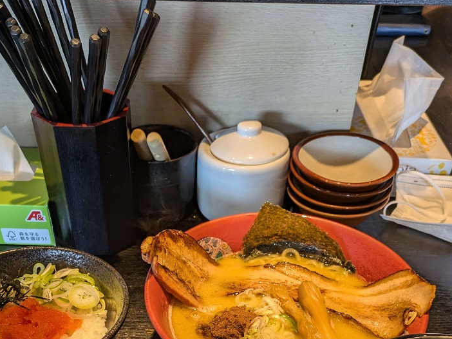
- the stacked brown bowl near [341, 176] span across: 10.5 centimetres
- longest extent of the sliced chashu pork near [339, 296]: 24.1 centimetres
